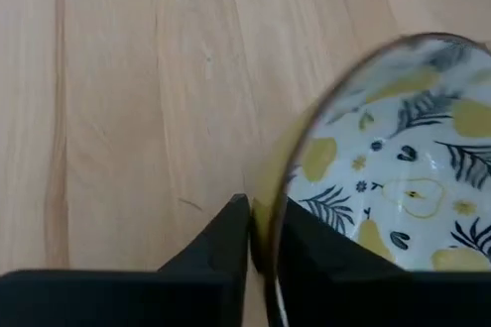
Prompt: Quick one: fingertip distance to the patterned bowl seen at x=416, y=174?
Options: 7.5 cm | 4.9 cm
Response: 7.5 cm

